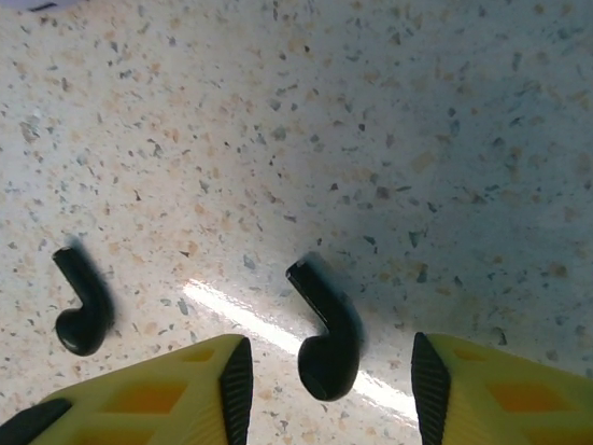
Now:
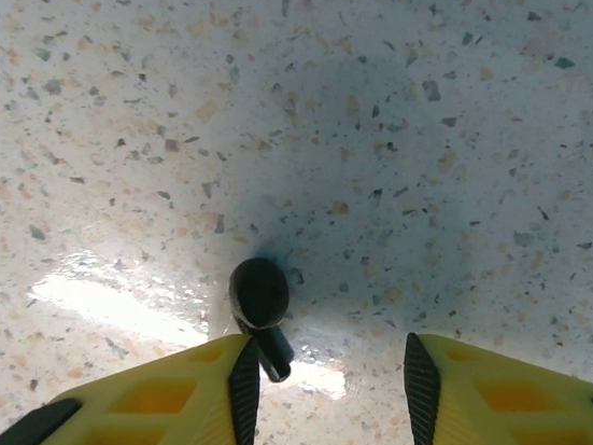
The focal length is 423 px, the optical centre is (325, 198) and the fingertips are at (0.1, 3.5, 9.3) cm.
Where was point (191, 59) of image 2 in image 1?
[411, 112]
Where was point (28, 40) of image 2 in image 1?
[264, 92]
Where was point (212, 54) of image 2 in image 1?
[434, 107]
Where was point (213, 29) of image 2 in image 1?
[437, 83]
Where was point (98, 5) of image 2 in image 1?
[328, 62]
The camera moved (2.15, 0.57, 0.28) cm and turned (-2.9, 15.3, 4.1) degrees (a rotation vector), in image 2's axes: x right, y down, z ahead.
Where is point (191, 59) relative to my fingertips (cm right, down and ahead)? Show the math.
In image 1: (411, 112)
Lens distortion: small
Without the rotation = (411, 112) rotated by (2.9, -15.3, -4.1) degrees = (290, 89)
Shift in x = 290 - 191 = 99 px
Pixels from centre = 290 - 325 = -35 px
Depth = (focal length · move right - pixels from centre · move ahead) / shift = (423 · 2.15 - (-35) · 0.28) / 99 = (909.45 - (-9.8)) / 99 = 919.25 / 99 = 9.3 cm
Right of the camera = (x - centre x) · depth / focal length = (191 - 325) · 9.3 / 423 = -2.9 cm
Down from the camera = (y - centre y) · depth / focal length = (59 - 198) · 9.3 / 423 = -3.1 cm
From the fingertips = (right, down, depth) - fingertips = (-2.9, -3.1, 9.3) - (0.1, 3.5, 9.3) = (-3.0, -6.6, 0.0) cm
Would the fingertips close on that exact spot? no
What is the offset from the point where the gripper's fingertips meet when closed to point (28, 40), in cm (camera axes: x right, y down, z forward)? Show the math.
In image 1: (264, 92)
Lens distortion: small
Without the rotation = (264, 92) rotated by (2.9, -15.3, -4.1) degrees = (130, 68)
Shift in x = 130 - 28 = 102 px
Pixels from centre = 130 - 325 = -195 px
Depth = (focal length · move right - pixels from centre · move ahead) / shift = (423 · 2.15 - (-195) · 0.28) / 102 = (909.45 - (-54.6)) / 102 = 964.05 / 102 = 9.5 cm
Right of the camera = (x - centre x) · depth / focal length = (28 - 325) · 9.5 / 423 = -6.7 cm
Down from the camera = (y - centre y) · depth / focal length = (40 - 198) · 9.5 / 423 = -3.5 cm
From the fingertips = (right, down, depth) - fingertips = (-6.7, -3.5, 9.5) - (0.1, 3.5, 9.3) = (-6.8, -7.0, 0.2) cm
Would the fingertips close on that exact spot? no
